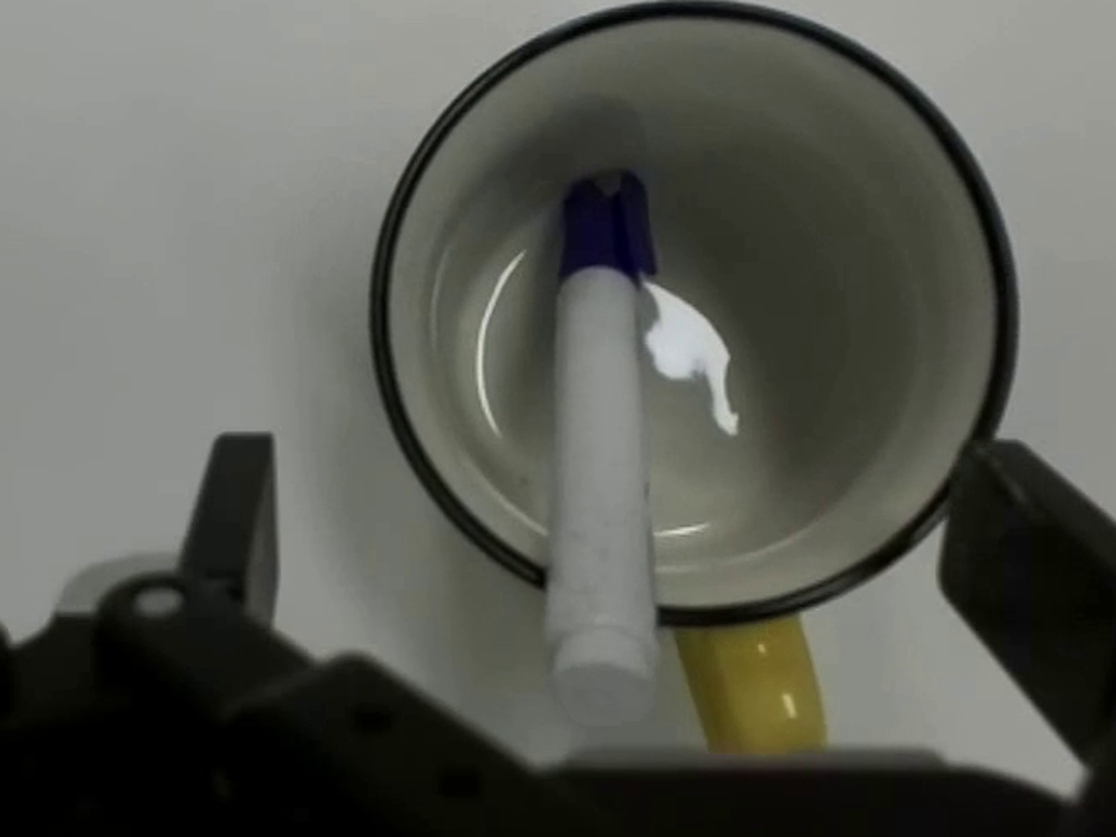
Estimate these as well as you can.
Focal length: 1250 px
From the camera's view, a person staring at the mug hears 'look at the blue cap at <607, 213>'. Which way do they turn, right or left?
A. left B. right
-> A.
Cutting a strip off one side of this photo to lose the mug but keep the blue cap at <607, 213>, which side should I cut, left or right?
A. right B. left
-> A.
